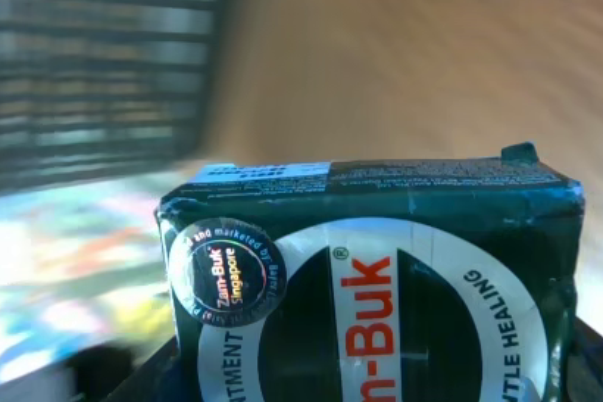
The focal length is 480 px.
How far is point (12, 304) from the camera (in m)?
1.10
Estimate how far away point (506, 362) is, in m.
0.07
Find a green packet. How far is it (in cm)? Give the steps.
Position in the image: (371, 274)
Edges: (174, 304), (574, 288)
Apparent span = √((574 - 174)² + (304 - 288)²) = 400 px
Physical span ≈ 5.6 cm
Distance = focal length · physical span / apparent span = 480 · 5.6 / 400 = 6.7 cm
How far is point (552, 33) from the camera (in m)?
0.18
